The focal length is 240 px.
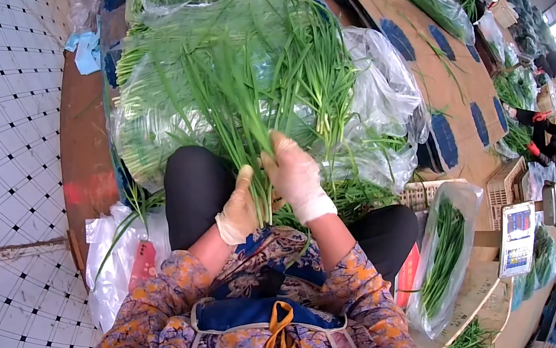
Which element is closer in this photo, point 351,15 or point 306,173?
point 306,173

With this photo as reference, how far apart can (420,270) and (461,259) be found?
0.128 m

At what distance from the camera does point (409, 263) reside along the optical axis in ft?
2.008

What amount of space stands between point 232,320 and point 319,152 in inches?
17.61

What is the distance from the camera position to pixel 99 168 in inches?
29.90

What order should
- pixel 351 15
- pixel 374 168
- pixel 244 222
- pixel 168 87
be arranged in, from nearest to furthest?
1. pixel 244 222
2. pixel 168 87
3. pixel 374 168
4. pixel 351 15

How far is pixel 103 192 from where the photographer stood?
738 mm

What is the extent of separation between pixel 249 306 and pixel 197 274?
0.121 metres

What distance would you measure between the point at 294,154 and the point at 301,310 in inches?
8.59

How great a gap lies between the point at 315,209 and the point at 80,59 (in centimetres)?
117.1

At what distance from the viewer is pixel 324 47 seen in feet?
1.700

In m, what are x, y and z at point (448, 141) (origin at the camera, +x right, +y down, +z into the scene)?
(0.739, -0.136, 0.841)

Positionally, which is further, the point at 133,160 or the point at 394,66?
the point at 394,66

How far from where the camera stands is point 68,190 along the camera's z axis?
67.5 cm

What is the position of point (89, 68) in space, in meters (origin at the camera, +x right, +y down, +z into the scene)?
(-0.812, -0.478, 0.743)

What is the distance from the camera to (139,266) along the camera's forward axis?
0.546 m

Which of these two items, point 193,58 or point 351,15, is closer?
point 193,58

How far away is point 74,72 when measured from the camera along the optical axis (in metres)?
0.743

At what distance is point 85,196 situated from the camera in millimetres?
703

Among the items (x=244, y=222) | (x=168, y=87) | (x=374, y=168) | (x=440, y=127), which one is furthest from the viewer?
(x=440, y=127)

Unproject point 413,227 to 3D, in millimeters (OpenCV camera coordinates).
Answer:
(320, 120, 491)

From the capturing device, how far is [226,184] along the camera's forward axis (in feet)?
1.509

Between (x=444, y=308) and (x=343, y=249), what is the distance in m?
0.498
